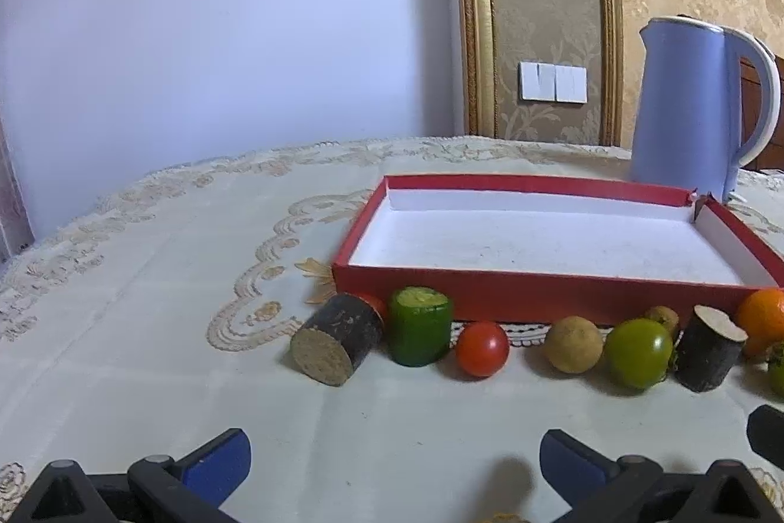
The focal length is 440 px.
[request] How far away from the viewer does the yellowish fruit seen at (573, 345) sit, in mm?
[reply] 195 mm
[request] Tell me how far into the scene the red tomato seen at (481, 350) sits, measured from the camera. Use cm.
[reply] 20 cm
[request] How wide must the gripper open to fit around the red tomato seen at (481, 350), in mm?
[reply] 25 mm
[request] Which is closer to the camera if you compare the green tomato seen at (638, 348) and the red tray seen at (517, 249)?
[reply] The green tomato
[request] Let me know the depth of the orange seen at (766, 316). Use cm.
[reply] 18 cm
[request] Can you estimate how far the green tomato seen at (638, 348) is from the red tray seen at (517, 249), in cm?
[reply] 15 cm
